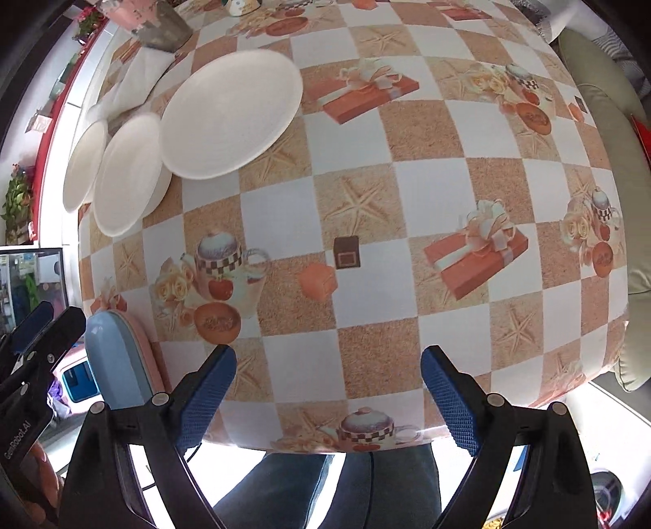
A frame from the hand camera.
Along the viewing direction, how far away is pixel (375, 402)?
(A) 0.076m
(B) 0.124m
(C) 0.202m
C
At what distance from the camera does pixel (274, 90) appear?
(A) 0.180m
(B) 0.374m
A
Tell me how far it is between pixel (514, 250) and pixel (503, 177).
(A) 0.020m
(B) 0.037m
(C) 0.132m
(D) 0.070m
D
